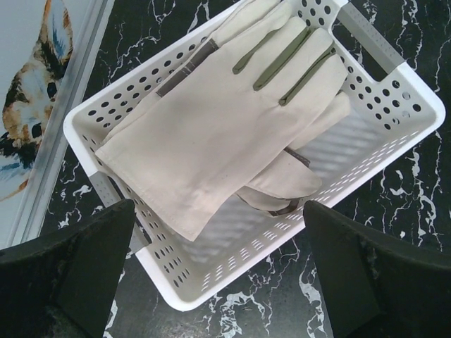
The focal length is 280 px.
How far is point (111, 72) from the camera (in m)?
0.356
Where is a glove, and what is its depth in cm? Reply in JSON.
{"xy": [192, 158], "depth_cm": 27.4}
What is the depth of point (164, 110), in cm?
26.5
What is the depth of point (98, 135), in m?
0.294
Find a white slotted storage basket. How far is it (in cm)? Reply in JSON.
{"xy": [188, 271], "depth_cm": 28.5}
